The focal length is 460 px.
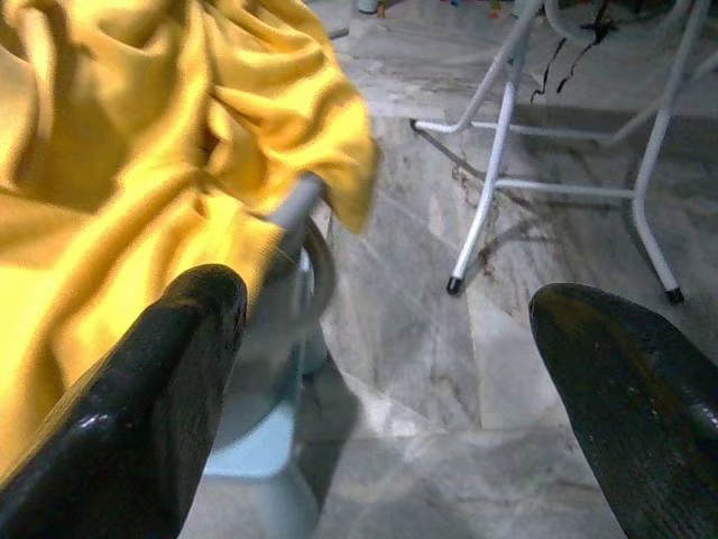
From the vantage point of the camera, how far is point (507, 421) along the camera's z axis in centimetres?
78.2

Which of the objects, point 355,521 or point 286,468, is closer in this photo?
point 286,468

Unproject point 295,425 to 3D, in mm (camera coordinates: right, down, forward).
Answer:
(-71, 162, 473)

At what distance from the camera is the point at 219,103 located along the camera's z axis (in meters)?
0.230

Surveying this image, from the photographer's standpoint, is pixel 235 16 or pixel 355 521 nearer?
pixel 235 16

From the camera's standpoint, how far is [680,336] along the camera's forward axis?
69 mm

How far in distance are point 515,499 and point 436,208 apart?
63.2cm

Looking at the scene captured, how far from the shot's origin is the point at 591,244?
104.6cm

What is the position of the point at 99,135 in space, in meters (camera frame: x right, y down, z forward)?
(-0.111, -0.056, 0.188)

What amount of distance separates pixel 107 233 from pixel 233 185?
71mm

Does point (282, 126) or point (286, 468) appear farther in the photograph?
point (286, 468)

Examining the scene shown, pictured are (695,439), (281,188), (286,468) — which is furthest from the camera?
(286,468)

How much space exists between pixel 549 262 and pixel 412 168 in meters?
0.408

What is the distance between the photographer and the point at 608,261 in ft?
3.335

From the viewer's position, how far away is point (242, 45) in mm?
257

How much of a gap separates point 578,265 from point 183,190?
979mm

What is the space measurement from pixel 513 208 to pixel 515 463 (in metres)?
0.602

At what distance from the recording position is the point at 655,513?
0.210 ft

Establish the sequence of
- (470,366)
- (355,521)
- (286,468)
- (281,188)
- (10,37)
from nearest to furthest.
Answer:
(10,37), (281,188), (286,468), (355,521), (470,366)

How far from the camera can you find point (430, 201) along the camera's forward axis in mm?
1092

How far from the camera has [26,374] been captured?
13.6 cm

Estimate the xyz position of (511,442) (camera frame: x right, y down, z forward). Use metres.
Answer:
(0.247, 0.291, 0.759)

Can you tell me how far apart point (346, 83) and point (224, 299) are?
23.1 centimetres
